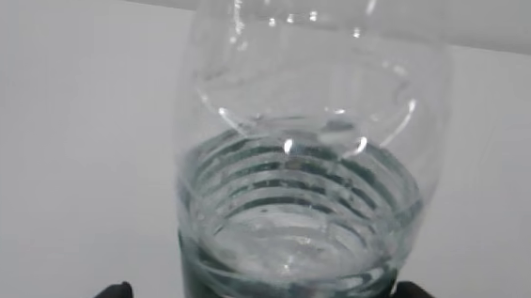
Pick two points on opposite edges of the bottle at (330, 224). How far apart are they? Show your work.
Real size ~ 12.1 cm
Edges: (178, 203), (415, 237)
Size in pixels = sqrt((415 - 178)**2 + (237 - 203)**2) = 239 px
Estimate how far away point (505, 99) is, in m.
0.342
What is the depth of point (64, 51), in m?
0.363
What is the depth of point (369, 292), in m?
0.101
